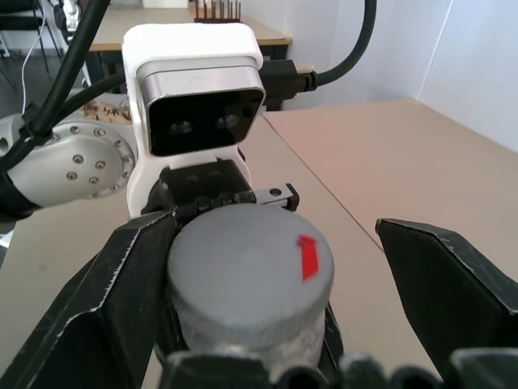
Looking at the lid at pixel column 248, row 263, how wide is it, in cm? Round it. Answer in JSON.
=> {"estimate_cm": 4}
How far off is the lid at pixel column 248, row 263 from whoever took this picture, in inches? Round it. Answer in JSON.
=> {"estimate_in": 3}
